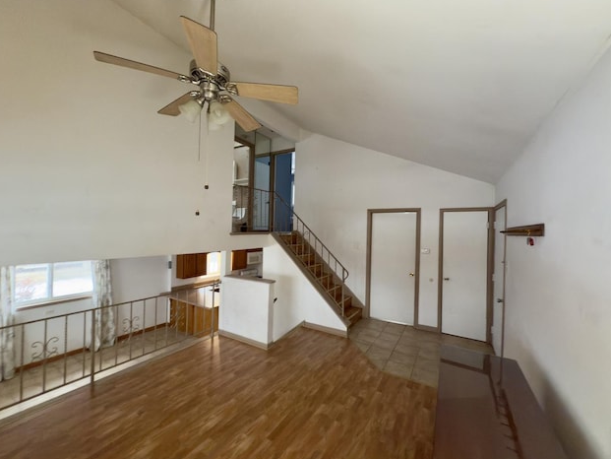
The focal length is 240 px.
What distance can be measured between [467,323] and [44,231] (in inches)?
222

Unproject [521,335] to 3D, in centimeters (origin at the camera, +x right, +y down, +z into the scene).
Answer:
(204, 100, 230)

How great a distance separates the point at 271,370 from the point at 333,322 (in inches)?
56.7

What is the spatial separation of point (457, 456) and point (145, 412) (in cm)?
283

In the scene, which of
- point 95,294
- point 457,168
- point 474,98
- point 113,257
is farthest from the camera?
point 95,294

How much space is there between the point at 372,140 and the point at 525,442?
371 centimetres

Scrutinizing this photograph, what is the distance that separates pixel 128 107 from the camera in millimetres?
2509

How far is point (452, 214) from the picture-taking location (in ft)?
13.9

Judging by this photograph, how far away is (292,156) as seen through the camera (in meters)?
6.18

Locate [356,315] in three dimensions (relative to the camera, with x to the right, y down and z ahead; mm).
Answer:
(992, 1679, 4712)

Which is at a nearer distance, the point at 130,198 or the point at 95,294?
the point at 130,198

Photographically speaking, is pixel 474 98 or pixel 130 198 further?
pixel 130 198

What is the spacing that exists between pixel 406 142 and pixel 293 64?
1.93m

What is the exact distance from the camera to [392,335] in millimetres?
4206

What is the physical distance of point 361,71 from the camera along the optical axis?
195 cm

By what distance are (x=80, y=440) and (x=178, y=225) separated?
7.10 ft

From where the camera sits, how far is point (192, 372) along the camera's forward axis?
3.15 m

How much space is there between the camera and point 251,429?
7.37 feet

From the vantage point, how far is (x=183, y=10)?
2.14 metres

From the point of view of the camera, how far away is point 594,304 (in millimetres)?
1141

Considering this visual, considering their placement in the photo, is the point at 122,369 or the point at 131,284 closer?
the point at 122,369

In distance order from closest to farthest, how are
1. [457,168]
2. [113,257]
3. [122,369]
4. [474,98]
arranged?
[474,98], [113,257], [122,369], [457,168]

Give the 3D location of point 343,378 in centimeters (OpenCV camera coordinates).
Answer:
(48, 188, 304)
